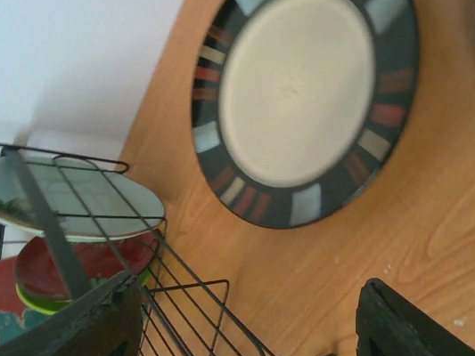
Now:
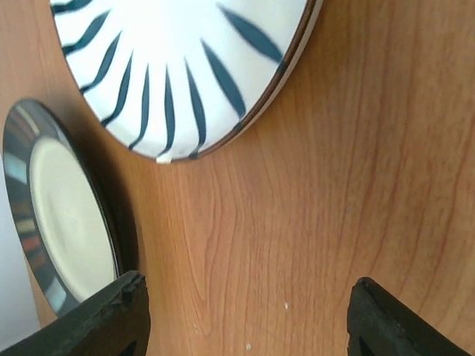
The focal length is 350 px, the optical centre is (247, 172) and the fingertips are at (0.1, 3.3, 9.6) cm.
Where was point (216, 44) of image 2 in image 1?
out of view
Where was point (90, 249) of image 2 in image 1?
[287, 129]
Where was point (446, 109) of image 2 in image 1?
out of view
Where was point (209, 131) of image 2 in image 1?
out of view
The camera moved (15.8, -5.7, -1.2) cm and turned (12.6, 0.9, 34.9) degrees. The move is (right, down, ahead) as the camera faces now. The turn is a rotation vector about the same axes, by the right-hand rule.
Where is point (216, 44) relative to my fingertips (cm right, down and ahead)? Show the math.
In image 1: out of view, so can't triangulate
Depth by eye ~ 15.5 cm
Right of the camera = (x - centre x) * depth / focal length = (216 - 247) * 15.5 / 350 = -1.4 cm
Down from the camera = (y - centre y) * depth / focal length = (44 - 172) * 15.5 / 350 = -5.7 cm
Offset = (right, down, depth) - fingertips = (-1.4, -5.7, 15.5) - (0.1, 3.3, 9.6) = (-1.5, -9.0, 5.9) cm
Would the fingertips close on that exact spot? no
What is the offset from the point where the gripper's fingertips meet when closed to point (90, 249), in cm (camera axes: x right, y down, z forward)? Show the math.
In image 1: (287, 129)
Lens distortion: small
Corrected for the turn = (287, 129) rotated by (-12.6, -0.9, -34.9) degrees = (273, 188)
Shift in x = 273 - 90 = 183 px
Pixels from centre = 273 - 247 = 26 px
Depth = (focal length * move right - pixels from centre * move ahead) / shift = (350 * 15.8 - 26 * (-1.2)) / 183 = (5530 - (-31.2)) / 183 = 5561.2 / 183 = 30.4 cm
Right of the camera ~ -13.8 cm
Down from the camera ~ 6.7 cm
Offset = (right, down, depth) - fingertips = (-13.8, 6.7, 30.4) - (0.1, 3.3, 9.6) = (-13.9, 3.4, 20.8) cm
Would the fingertips close on that exact spot? no
